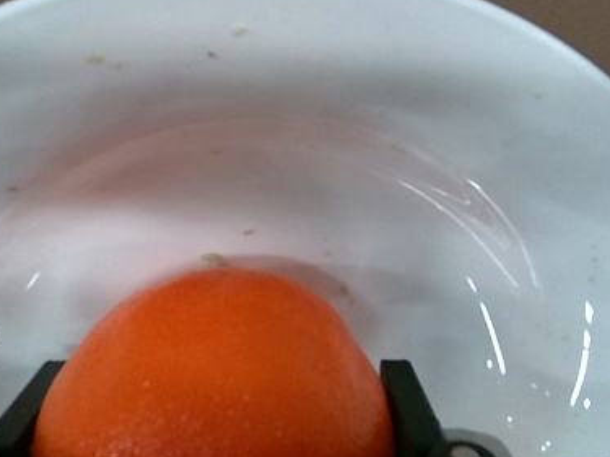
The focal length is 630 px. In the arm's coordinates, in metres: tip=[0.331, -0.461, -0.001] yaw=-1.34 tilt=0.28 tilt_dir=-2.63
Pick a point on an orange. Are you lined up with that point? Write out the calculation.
Orange: pixel (220, 402)
Going straight down, the gripper lands at: (227, 383)
Error right in the picture ≈ -0.001 m
Error up in the picture ≈ 0.038 m (measured in the arm's xy plane; from this camera angle, the point appears below the landing spot)
Picture right, in the arm's axes = (cos(yaw), sin(yaw)) = (cos(-1.34), sin(-1.34)) = (0.229, -0.973)
Picture up, in the arm's axes = (-sin(yaw), cos(yaw)) = (0.973, 0.229)
Move = error right × picture right + error up × picture up = -0.001 × (0.229, -0.973) + 0.038 × (0.973, 0.229) = (0.037, 0.010) m
Goal = tip + move = (0.331, -0.461) + (0.037, 0.010) = (0.368, -0.451) m
Length of the move = √(0.037² + 0.010²) = 0.038 m
Lined up (within 0.02 m)? 0.038 ≥ 0.02, so no
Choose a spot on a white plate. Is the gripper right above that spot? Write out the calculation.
White plate: pixel (357, 122)
Going straight down, the gripper lands at: (227, 383)
Error right in the picture ≈ 0.031 m
Error up in the picture ≈ 0.071 m
Picture right, in the arm's axes = (cos(yaw), sin(yaw)) = (cos(-1.34), sin(-1.34)) = (0.229, -0.973)
Picture up, in the arm's axes = (-sin(yaw), cos(yaw)) = (0.973, 0.229)
Move = error right × picture right + error up × picture up = 0.031 × (0.229, -0.973) + 0.071 × (0.973, 0.229) = (0.076, -0.014) m
Goal = tip + move = (0.331, -0.461) + (0.076, -0.014) = (0.407, -0.475) m
Length of the move = √(0.076² + (-0.014)²) = 0.077 m
Lined up (within 0.02 m)? 0.077 ≥ 0.02, so no
